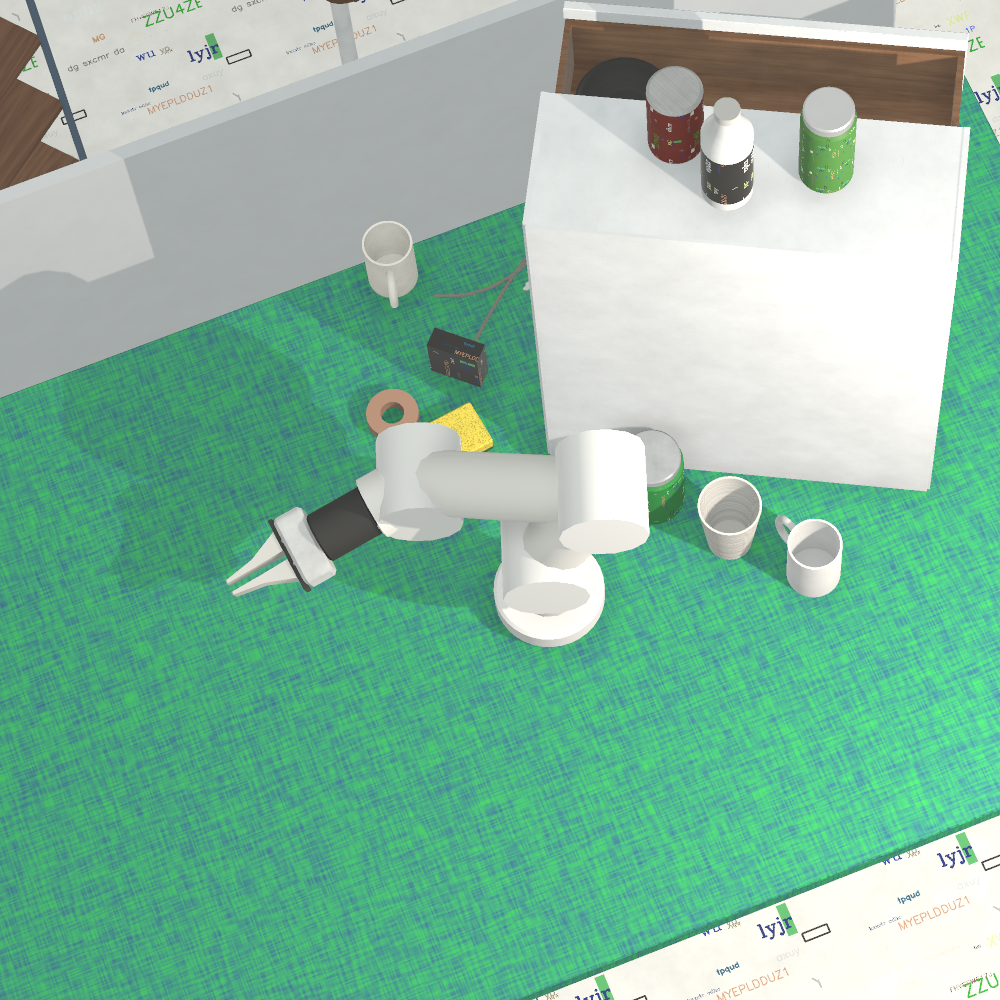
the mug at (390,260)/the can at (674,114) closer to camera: The can.
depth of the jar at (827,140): 4.14 m.
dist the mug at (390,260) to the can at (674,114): 0.90 m.
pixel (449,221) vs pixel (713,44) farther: Pixel (449,221).
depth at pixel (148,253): 5.14 m.
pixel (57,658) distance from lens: 4.80 m.
